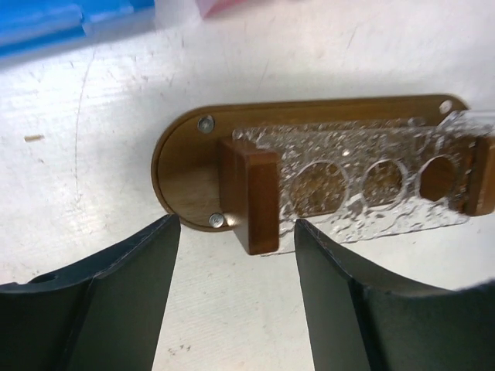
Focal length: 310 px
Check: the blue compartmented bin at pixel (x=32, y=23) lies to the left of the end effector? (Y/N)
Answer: Y
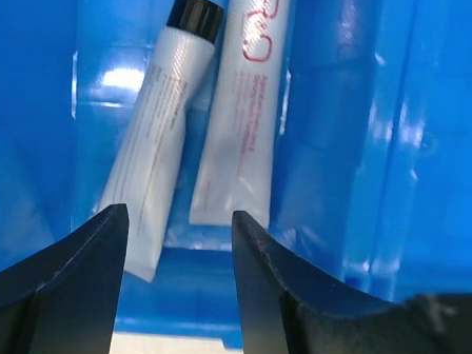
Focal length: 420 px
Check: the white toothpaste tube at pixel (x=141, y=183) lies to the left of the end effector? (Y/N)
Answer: Y
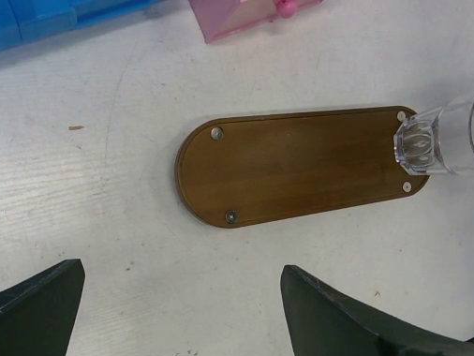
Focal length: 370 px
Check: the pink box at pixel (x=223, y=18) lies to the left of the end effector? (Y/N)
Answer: N
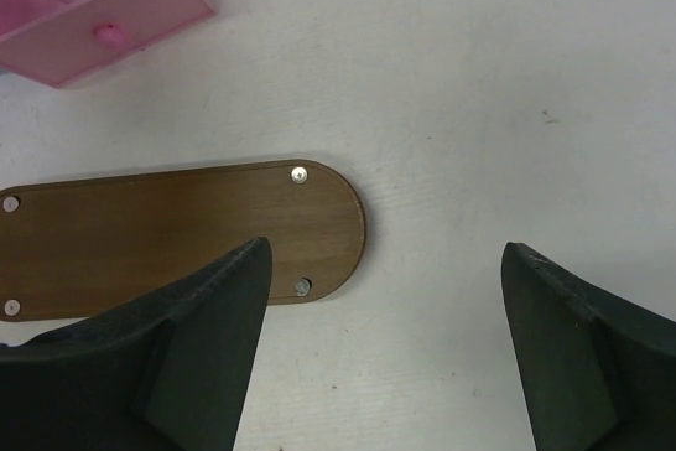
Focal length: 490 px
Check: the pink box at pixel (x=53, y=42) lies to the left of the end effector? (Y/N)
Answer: Y
